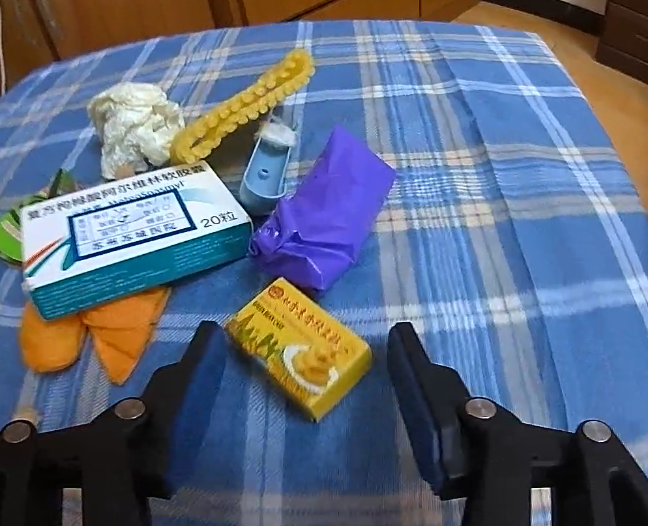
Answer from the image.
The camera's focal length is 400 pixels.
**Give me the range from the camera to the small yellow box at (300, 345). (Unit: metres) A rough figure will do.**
0.12 metres.

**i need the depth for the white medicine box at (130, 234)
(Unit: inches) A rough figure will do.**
5 inches.

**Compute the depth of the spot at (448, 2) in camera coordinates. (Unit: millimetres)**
1362 millimetres.

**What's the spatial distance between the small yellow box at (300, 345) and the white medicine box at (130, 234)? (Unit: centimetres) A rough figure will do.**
7 centimetres.

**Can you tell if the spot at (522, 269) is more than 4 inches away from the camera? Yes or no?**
Yes.

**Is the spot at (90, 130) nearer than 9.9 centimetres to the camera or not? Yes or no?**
No.

